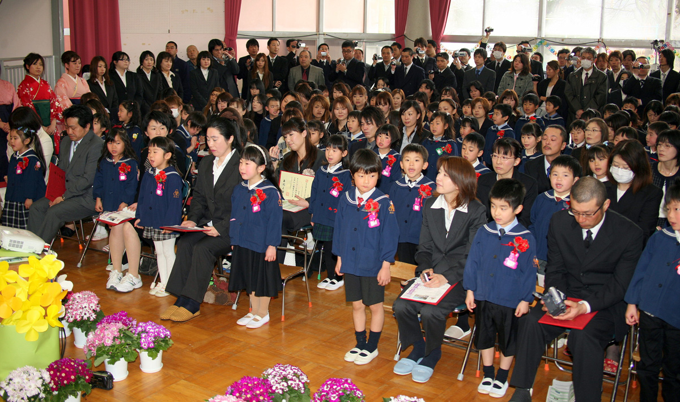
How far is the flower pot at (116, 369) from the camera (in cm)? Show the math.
Endpoints: (105, 369), (127, 369)
True span: about 12.5 cm
Span in pixels = 127 - 105 = 22 px
Focal length: about 550 px
Distance from the camera = focal length * true span / span in pixels = 550 * 12.5 / 22 = 312.5 cm
